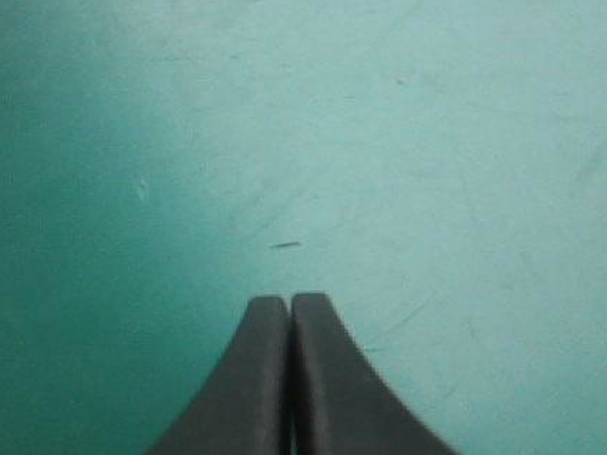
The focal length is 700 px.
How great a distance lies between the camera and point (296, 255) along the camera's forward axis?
22.2 cm

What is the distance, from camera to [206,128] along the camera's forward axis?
9.13 inches

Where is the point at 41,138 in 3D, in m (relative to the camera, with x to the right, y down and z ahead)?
(-0.088, -0.030, 0.233)

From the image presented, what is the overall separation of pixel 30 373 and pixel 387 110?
0.139 meters

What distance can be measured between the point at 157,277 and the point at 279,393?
13.9 cm

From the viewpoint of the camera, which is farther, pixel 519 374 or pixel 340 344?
pixel 519 374

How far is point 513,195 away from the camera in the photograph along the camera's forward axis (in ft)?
0.735

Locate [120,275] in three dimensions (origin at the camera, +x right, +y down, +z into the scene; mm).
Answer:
(-58, 15, 223)

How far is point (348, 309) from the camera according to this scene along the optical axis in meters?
0.218

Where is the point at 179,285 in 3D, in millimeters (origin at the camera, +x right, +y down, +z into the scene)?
(-39, 18, 221)

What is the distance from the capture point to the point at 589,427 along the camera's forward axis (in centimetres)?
21.0

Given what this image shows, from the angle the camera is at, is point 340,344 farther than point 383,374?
No

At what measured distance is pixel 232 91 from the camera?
9.23 inches

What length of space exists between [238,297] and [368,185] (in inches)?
2.15

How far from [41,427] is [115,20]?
135 millimetres

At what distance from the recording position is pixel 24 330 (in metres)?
0.220

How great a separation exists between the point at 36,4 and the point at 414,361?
17.7 centimetres

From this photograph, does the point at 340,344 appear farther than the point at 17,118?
No

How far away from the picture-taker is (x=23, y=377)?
217 mm

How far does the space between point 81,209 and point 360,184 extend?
0.298 feet

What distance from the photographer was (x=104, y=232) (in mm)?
226
